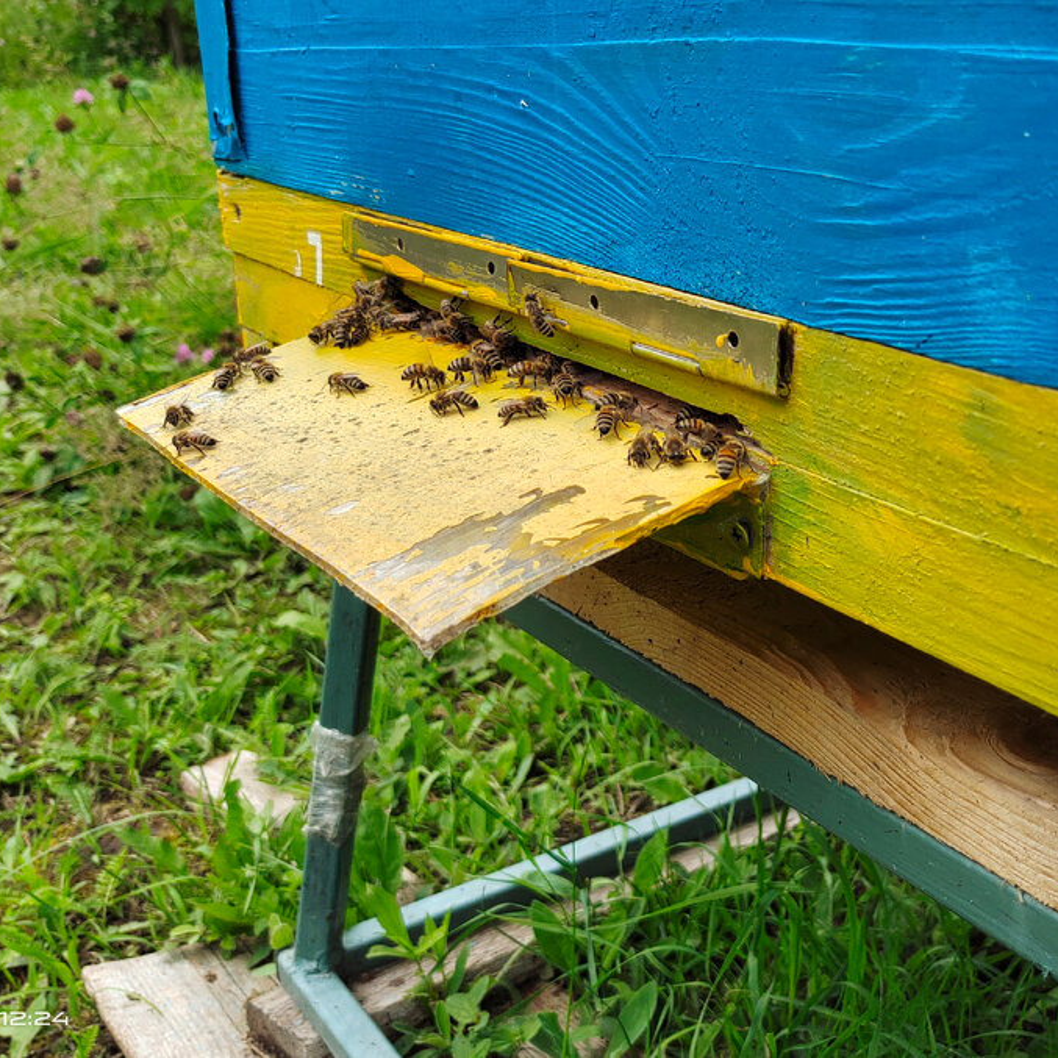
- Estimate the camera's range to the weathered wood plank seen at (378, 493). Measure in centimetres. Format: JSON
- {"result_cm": 59}
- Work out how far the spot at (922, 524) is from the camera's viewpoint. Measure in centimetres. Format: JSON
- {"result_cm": 52}
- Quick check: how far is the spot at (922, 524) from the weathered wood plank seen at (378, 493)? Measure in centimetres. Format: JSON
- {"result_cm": 19}
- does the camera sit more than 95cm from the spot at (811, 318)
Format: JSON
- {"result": false}
